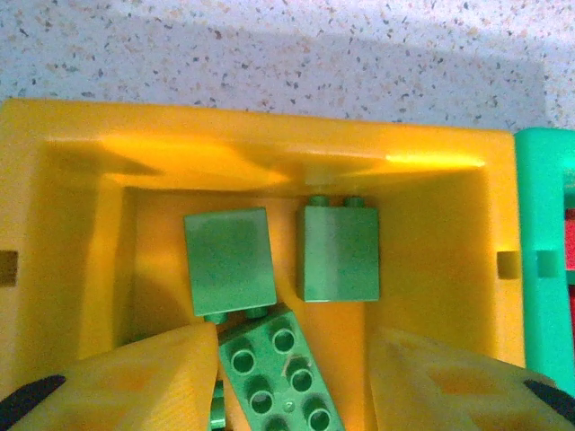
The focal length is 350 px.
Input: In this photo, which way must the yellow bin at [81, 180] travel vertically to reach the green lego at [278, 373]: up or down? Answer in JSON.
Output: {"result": "down"}
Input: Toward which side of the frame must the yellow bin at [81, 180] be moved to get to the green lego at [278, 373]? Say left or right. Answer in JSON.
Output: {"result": "right"}
